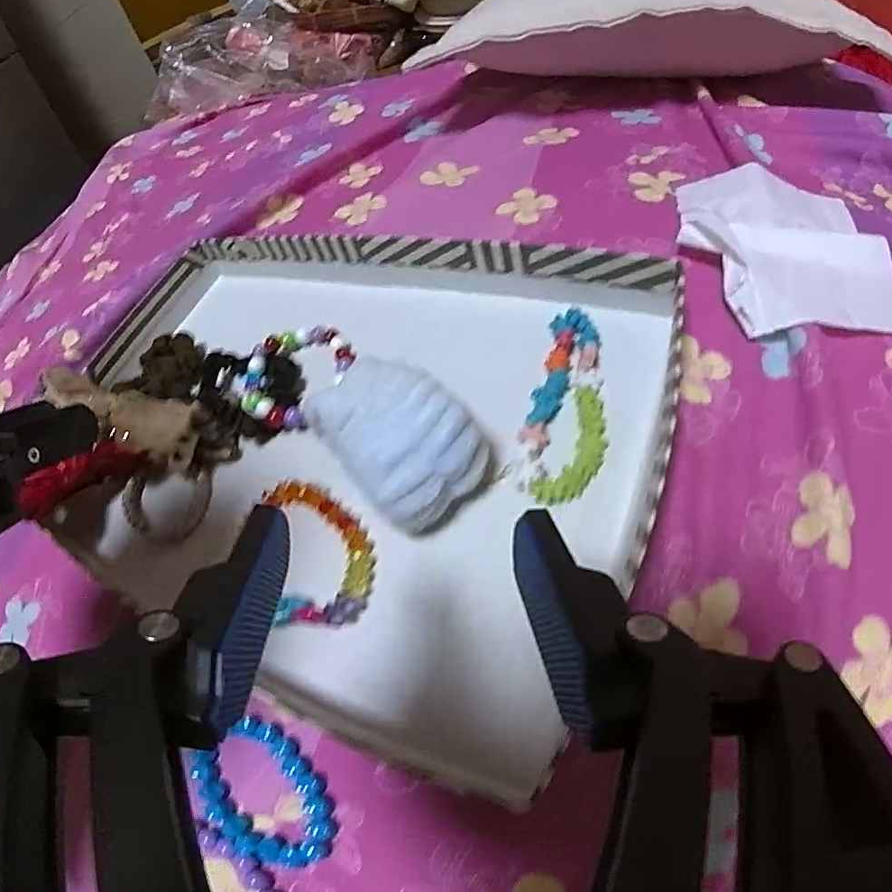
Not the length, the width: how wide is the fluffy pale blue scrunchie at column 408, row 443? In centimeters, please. 4.8
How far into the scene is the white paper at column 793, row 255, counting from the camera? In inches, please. 8.9
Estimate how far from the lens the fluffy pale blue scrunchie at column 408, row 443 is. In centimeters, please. 19.9
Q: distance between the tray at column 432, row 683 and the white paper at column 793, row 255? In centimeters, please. 26.2
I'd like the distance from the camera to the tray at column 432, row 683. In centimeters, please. 17.7
